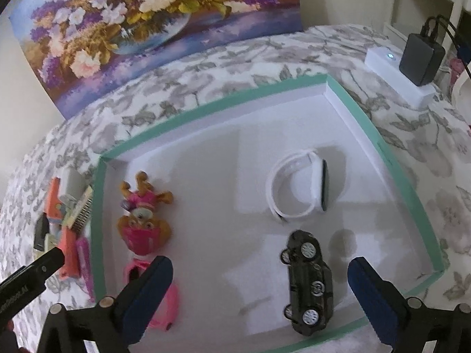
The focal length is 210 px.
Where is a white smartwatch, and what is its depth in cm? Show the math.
Location: (299, 160)
Edge pixels: (266, 190), (328, 180)
Size in the image = sqrt((328 - 266)**2 + (190 - 180)**2) = 63 px
Real size ~ 4.9 cm
Distance from the camera = focal length * real size / size in the image = 210 * 4.9 / 63 = 16.3 cm
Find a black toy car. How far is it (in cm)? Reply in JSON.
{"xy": [308, 312], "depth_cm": 11.5}
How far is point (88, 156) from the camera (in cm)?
25.2
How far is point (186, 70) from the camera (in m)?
0.300
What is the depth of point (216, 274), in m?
0.164
